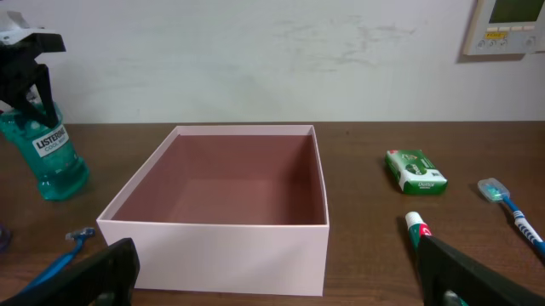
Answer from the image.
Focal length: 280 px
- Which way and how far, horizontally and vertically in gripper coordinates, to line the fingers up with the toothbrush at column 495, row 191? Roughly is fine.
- right by 12 inches and down by 5 inches
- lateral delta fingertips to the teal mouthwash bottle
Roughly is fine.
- left by 12 inches
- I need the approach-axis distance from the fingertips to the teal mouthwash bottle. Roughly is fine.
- ~10 inches
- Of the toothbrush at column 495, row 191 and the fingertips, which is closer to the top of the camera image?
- the toothbrush at column 495, row 191
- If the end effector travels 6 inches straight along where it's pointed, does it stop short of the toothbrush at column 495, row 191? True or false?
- true
